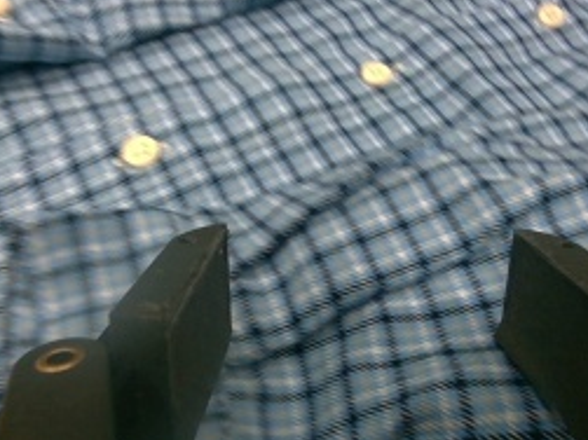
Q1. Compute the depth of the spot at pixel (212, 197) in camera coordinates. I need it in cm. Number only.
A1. 14.3

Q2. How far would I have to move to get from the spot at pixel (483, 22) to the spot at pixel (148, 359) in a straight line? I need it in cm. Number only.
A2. 17.8

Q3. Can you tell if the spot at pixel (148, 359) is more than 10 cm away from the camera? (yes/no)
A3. no

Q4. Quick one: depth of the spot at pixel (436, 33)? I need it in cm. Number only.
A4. 17.7

